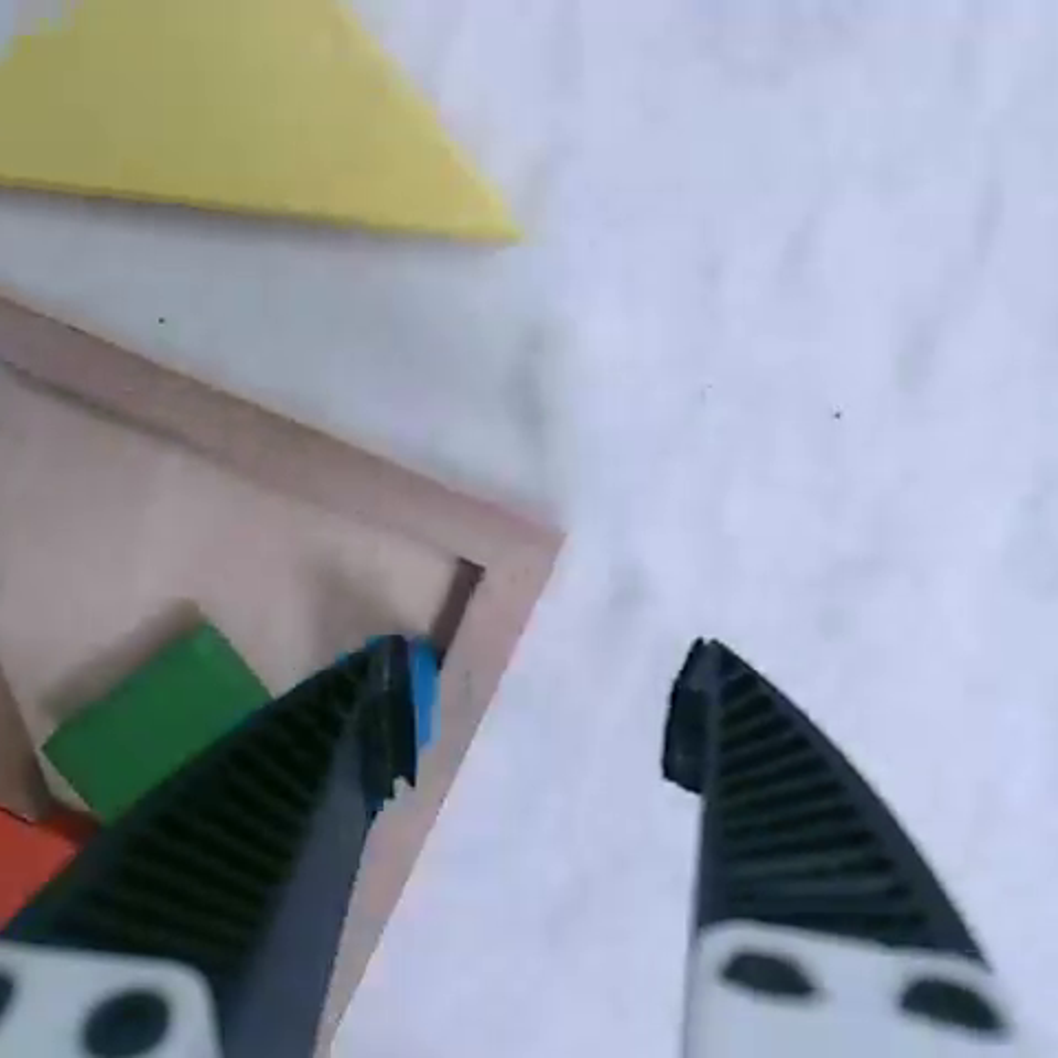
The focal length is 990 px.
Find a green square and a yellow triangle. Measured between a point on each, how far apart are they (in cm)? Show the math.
Green square: pixel (162, 706), depth: about 16.5 cm
Yellow triangle: pixel (219, 113), depth: about 14.3 cm
Difference across the image: about 9.0 cm
Depth difference = 16.5 - 14.3 = 2.2 cm
Total distance = sqrt(difference across the image^2 + depth difference^2) = sqrt(9.0^2 + 2.2^2) = 9.3 cm
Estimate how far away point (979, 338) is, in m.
0.158
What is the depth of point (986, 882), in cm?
18.0
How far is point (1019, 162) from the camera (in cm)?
15.1
